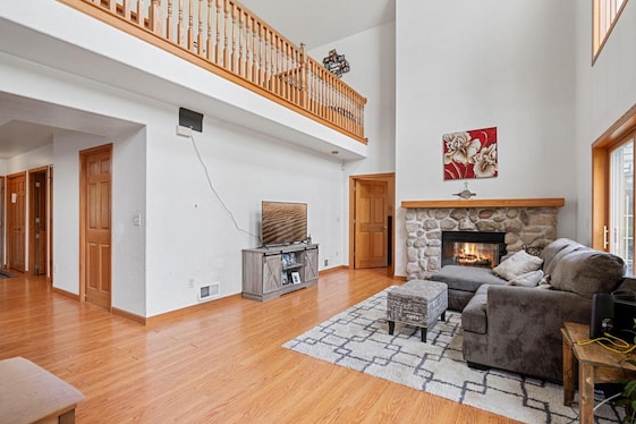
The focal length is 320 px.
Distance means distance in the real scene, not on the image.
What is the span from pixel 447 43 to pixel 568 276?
446 cm

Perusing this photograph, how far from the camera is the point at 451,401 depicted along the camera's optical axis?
80.3 inches

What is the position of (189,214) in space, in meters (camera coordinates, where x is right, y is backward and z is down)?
(-1.52, -3.80, 0.04)

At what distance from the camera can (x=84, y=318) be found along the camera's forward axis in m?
3.54

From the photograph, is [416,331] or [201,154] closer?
[416,331]

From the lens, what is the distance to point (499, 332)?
7.74 ft

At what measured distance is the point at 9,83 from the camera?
2396 mm

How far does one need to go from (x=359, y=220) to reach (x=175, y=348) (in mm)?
4663

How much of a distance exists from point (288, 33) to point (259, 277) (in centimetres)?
554

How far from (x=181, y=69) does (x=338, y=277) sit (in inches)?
166

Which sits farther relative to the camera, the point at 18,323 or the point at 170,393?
the point at 18,323

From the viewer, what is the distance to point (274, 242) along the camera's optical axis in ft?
15.2

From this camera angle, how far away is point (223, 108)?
3.59 m

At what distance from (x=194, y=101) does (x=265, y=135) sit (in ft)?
5.13

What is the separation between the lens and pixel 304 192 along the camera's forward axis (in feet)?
19.0

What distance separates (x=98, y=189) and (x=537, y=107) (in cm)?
609

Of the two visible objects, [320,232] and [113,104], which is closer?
[113,104]

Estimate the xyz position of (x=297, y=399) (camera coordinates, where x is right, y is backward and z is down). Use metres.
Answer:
(-0.13, -2.03, 1.19)

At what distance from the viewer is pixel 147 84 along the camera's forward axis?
2933 millimetres

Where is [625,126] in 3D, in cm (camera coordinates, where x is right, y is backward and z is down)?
(243, -264, -68)

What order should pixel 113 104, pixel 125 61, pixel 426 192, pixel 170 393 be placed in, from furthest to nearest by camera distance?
pixel 426 192, pixel 113 104, pixel 125 61, pixel 170 393

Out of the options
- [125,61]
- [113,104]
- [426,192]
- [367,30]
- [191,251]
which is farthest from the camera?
[367,30]

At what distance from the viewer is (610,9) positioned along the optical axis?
10.4 ft
